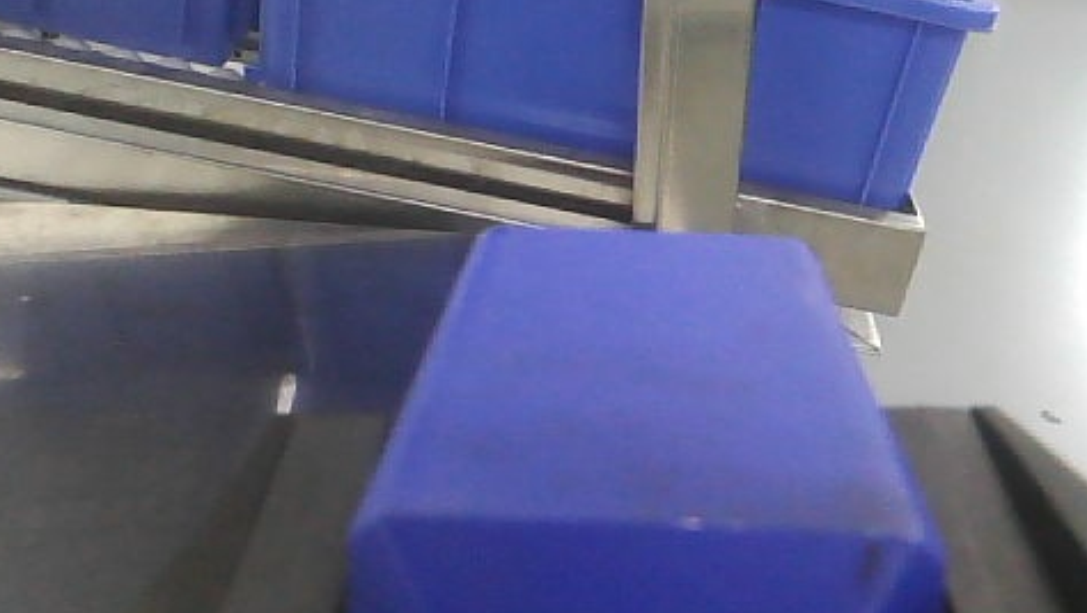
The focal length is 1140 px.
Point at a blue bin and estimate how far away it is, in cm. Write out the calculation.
Pixel: (645, 542)
Opposite edges: (365, 498), (920, 498)
Span in pixels = 920 - 365 = 555 px
Physical span ≈ 3.8 cm
Distance = focal length * physical span / span in pixels = 1140 * 3.8 / 555 = 7.8 cm
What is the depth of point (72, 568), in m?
0.437
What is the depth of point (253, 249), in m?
0.674
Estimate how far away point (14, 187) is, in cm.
71.0
